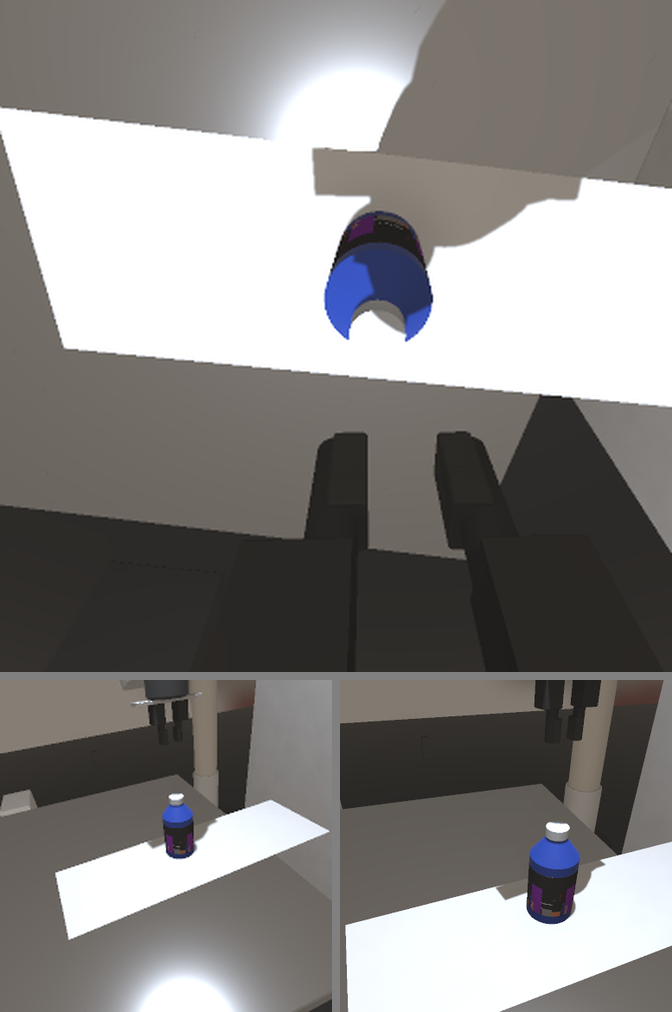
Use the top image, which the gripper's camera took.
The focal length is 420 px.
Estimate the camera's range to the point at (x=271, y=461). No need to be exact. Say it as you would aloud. Forty-eight centimetres.
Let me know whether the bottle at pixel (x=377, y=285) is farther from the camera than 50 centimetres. No.
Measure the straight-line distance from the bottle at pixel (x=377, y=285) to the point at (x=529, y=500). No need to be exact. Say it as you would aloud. One hundred fifty-eight centimetres.
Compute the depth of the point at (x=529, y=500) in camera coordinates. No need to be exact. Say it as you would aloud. One hundred fifty centimetres.
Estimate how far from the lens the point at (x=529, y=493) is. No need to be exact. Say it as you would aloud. One hundred forty-eight centimetres.
